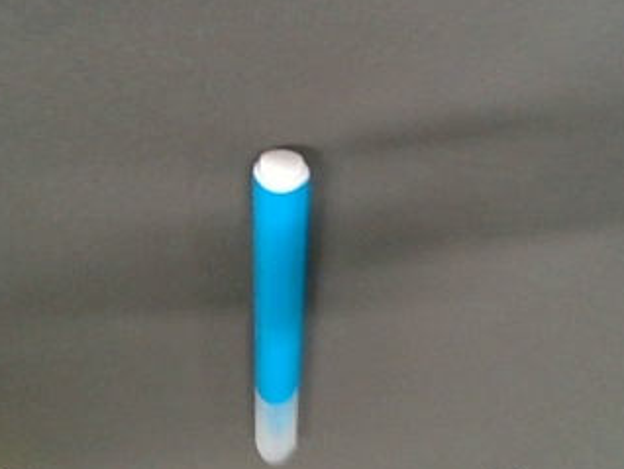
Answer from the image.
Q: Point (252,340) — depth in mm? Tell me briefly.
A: Relative to the camera, point (252,340) sits at a depth of 256 mm.
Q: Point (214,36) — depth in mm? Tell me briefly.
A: Relative to the camera, point (214,36) sits at a depth of 187 mm.
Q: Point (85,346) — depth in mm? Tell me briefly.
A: Relative to the camera, point (85,346) sits at a depth of 263 mm.
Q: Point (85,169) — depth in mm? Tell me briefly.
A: Relative to the camera, point (85,169) sits at a depth of 215 mm.
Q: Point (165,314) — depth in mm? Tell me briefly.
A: Relative to the camera, point (165,314) sits at a depth of 251 mm.
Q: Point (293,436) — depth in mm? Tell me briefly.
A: Relative to the camera, point (293,436) sits at a depth of 277 mm.
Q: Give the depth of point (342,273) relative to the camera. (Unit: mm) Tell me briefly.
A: The camera sees point (342,273) at a depth of 234 mm.
